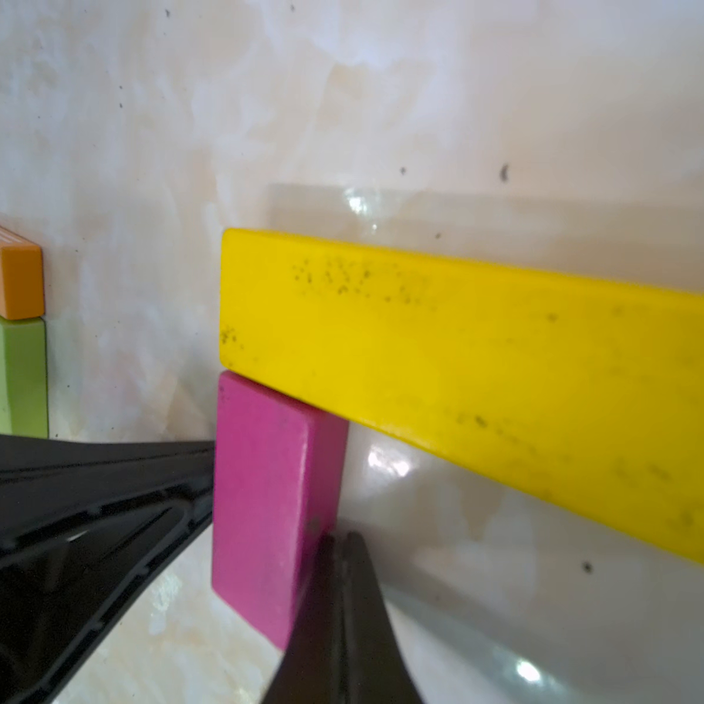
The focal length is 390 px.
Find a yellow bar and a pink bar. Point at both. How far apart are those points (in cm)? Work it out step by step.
Yellow bar: pixel (626, 399), depth ≈ 5.1 cm
Pink bar: pixel (281, 441), depth ≈ 8.4 cm
Offset in the image plane ≈ 5.2 cm
Depth offset = 8.4 - 5.1 = 3.3 cm
Straight-line distance = sqrt(offset in the image plane^2 + depth offset^2) = sqrt(5.2^2 + 3.3^2) = 6.2 cm
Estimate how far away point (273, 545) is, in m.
0.091
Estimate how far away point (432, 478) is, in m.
0.085
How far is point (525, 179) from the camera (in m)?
0.067
